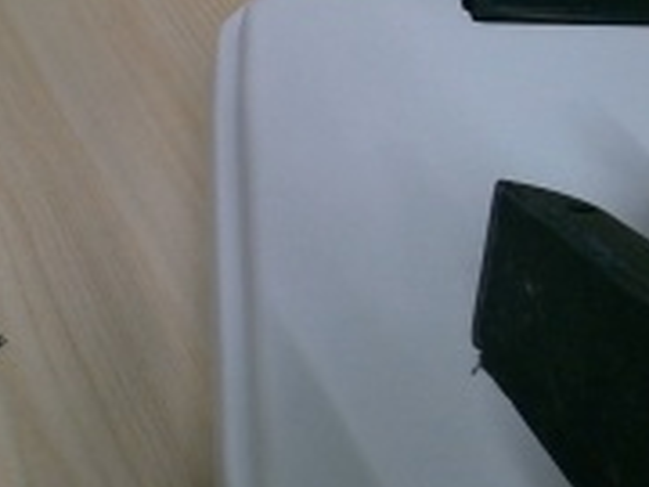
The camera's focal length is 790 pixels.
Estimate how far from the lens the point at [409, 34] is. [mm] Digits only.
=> 178
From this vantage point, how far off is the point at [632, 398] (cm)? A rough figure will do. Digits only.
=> 8
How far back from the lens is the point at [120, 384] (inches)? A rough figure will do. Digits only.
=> 6
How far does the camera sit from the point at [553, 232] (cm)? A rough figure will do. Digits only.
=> 9
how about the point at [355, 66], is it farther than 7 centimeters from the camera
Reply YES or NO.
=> YES
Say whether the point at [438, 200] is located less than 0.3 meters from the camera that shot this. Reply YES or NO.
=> YES
